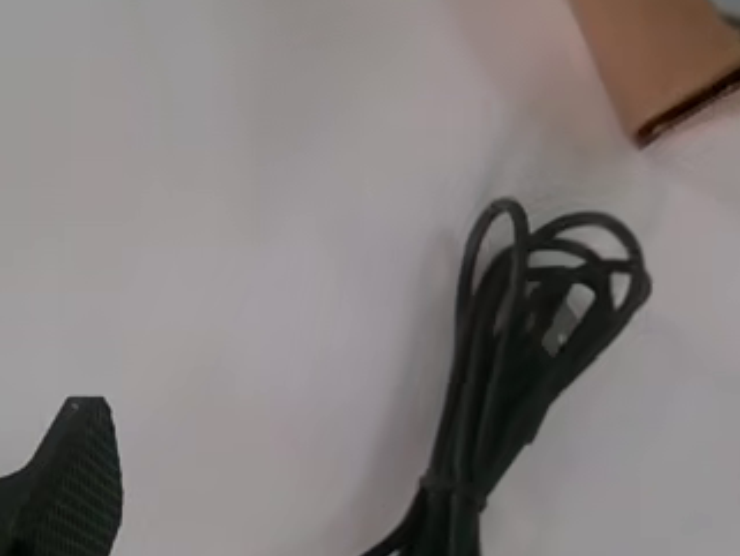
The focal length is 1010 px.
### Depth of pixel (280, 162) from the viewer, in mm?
214 millimeters

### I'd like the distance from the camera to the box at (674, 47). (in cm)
20.4 centimeters

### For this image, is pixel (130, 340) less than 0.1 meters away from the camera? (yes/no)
No

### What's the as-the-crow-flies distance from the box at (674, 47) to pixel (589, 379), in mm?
72 millimeters

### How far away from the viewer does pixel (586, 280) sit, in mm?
218 millimeters

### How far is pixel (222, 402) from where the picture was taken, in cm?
19.9 centimeters

